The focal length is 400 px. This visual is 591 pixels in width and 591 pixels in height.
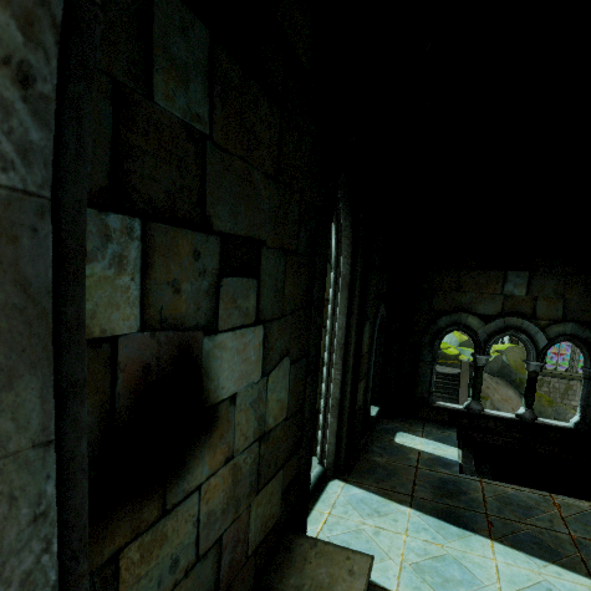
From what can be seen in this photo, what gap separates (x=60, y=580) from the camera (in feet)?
2.32

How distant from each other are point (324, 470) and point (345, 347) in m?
1.85

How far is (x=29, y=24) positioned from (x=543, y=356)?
899 centimetres

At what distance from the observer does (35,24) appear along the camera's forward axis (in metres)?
0.52

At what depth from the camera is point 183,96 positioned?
1.83m

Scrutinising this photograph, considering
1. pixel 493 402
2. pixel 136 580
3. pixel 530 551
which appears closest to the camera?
pixel 136 580

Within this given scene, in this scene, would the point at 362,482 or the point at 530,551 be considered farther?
the point at 362,482

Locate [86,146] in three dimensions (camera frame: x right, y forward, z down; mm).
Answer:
(-354, 702, -248)

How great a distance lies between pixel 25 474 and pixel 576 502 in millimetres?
7096

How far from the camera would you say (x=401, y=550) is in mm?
4131

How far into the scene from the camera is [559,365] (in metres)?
56.7

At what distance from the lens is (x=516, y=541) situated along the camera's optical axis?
442cm

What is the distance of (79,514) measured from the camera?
0.72 metres

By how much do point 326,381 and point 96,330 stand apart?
4.64 m

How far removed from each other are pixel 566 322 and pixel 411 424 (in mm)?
3514

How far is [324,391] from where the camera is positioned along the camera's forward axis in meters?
5.79

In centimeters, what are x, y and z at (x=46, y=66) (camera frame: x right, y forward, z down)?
(-32, 54, -29)

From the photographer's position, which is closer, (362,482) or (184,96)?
(184,96)

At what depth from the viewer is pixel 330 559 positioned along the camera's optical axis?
3307mm

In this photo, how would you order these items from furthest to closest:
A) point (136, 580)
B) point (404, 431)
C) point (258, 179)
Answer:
point (404, 431) → point (258, 179) → point (136, 580)

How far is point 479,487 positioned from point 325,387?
8.95 feet

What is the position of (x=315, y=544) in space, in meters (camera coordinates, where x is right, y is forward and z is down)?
(0.19, 3.46, 2.31)

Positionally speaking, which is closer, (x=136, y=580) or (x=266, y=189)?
(x=136, y=580)
